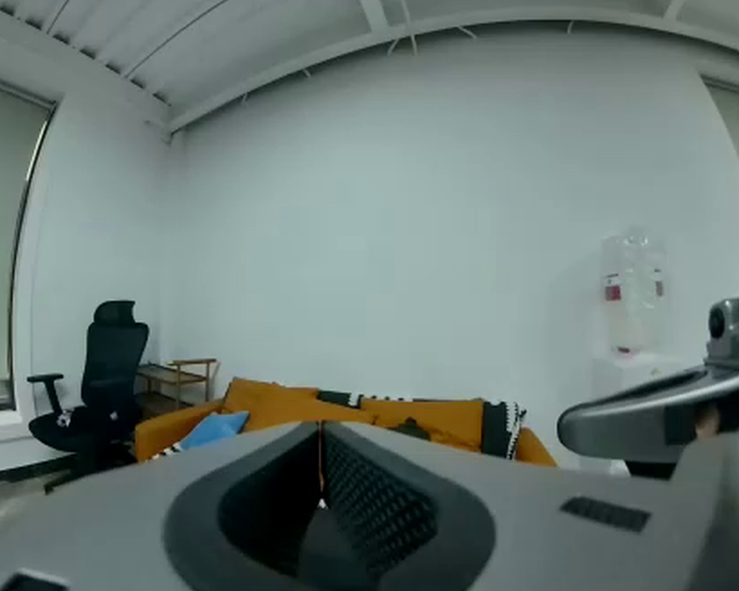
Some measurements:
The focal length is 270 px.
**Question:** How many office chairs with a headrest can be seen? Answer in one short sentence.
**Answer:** There is one office chair with a headrest.

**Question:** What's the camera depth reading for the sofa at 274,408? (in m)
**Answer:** approximately 1.14 metres

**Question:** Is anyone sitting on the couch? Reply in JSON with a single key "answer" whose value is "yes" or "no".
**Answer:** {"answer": "no"}

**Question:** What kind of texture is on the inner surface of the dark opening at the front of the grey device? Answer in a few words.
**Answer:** A raised, grid-like texture

